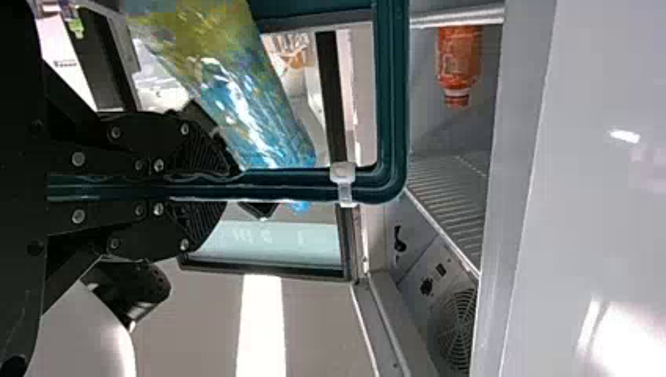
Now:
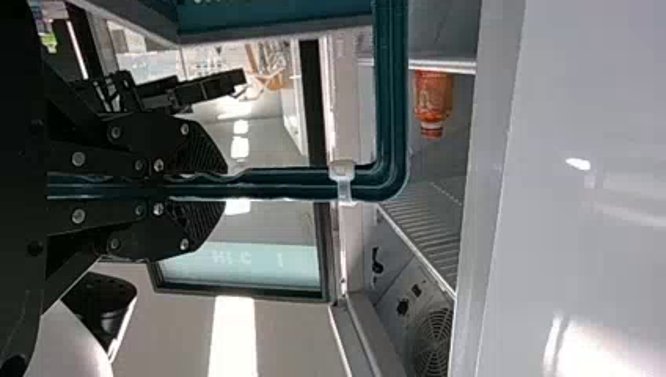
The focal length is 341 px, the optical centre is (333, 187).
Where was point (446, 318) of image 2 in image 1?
[472, 298]
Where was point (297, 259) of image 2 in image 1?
[318, 238]
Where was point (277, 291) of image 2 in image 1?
[298, 269]
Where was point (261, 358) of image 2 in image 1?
[288, 334]
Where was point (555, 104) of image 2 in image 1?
[601, 47]
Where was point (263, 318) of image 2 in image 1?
[288, 295]
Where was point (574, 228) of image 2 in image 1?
[620, 199]
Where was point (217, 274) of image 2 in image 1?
[240, 252]
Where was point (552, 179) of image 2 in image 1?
[594, 141]
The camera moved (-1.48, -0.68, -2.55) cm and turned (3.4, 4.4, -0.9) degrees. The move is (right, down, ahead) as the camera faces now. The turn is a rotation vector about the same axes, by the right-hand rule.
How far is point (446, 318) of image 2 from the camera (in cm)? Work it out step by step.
Same point in image 1: (472, 298)
Lens distortion: small
Corrected for the turn = (472, 298) rotated by (-3.4, -4.4, 0.9) degrees = (443, 319)
Disparity in x = 443 - 446 = -3 px, too small to triangulate
Depth ≈ 70.4 cm
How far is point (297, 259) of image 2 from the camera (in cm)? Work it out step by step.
Same point in image 1: (318, 238)
Lens distortion: small
Corrected for the turn = (318, 238) rotated by (-3.4, -4.4, 0.9) degrees = (290, 259)
Disparity in x = 290 - 297 = -7 px, too small to triangulate
Depth ≈ 89.9 cm
